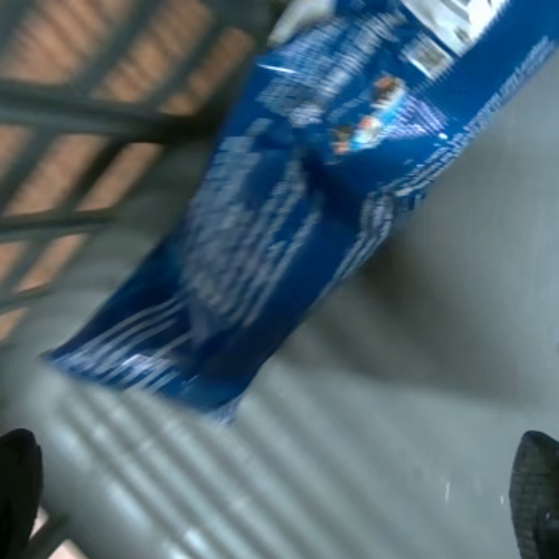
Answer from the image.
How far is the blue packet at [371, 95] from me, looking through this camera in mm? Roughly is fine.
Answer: 104 mm
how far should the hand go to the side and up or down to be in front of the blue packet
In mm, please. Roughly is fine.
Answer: right by 22 mm, up by 61 mm
